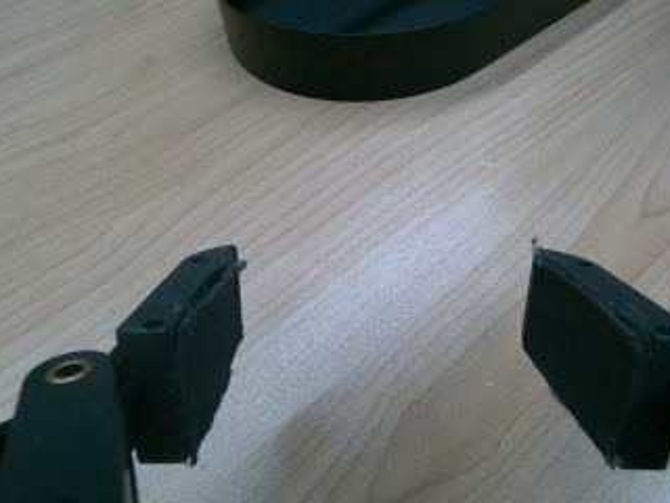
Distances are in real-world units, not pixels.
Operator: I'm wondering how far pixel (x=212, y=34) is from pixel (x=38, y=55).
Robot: ~9.5 cm
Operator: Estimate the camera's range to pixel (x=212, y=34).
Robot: ~24.5 cm
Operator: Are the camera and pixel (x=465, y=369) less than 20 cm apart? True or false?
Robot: true
